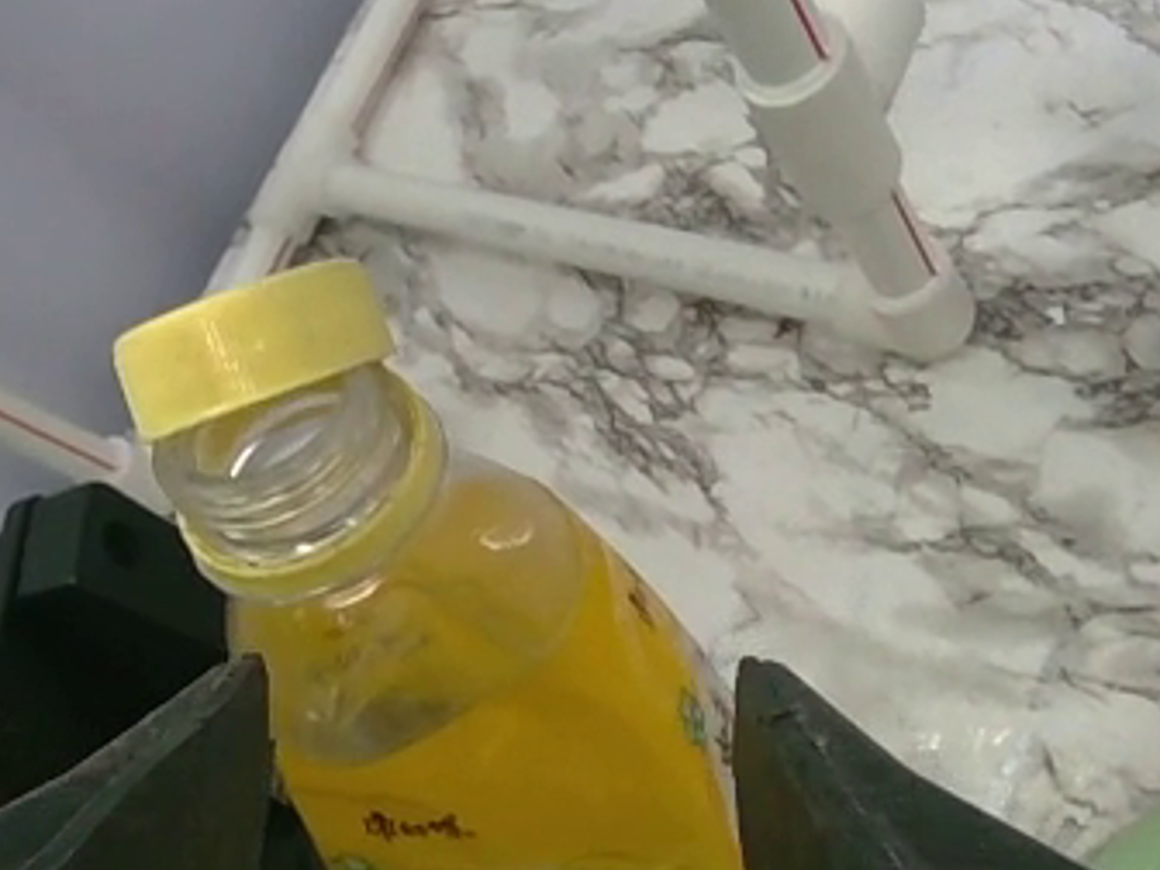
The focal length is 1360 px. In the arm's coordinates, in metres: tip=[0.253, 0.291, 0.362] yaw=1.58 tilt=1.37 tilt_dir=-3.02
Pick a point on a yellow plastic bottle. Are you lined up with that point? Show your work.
Yellow plastic bottle: pixel (495, 716)
Going straight down, the gripper lands at: (697, 807)
Error right in the picture ≈ -0.014 m
Error up in the picture ≈ 0.007 m
Picture right, in the arm's axes = (cos(yaw), sin(yaw)) = (cos(1.58), sin(1.58)) = (-0.009, 1.000)
Picture up, in the arm's axes = (-sin(yaw), cos(yaw)) = (-1.000, -0.009)
Move = error right × picture right + error up × picture up = -0.014 × (-0.009, 1.000) + 0.007 × (-1.000, -0.009) = (-0.007, -0.014) m
New position = tip + move = (0.253, 0.291) + (-0.007, -0.014) = (0.246, 0.277) m
Length of the move = √((-0.007)² + (-0.014)²) = 0.016 m
Lined up (within 0.02 m)? 0.016 < 0.02, so yes
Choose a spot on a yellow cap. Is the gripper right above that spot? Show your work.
Yellow cap: pixel (298, 329)
Going straight down, the gripper lands at: (697, 807)
Error right in the picture ≈ -0.005 m
Error up in the picture ≈ 0.032 m
Picture right, in the arm's axes = (cos(yaw), sin(yaw)) = (cos(1.58), sin(1.58)) = (-0.009, 1.000)
Picture up, in the arm's axes = (-sin(yaw), cos(yaw)) = (-1.000, -0.009)
Move = error right × picture right + error up × picture up = -0.005 × (-0.009, 1.000) + 0.032 × (-1.000, -0.009) = (-0.032, -0.005) m
New position = tip + move = (0.253, 0.291) + (-0.032, -0.005) = (0.221, 0.286) m
Length of the move = √((-0.032)² + (-0.005)²) = 0.032 m
Lined up (within 0.02 m)? 0.032 ≥ 0.02, so no
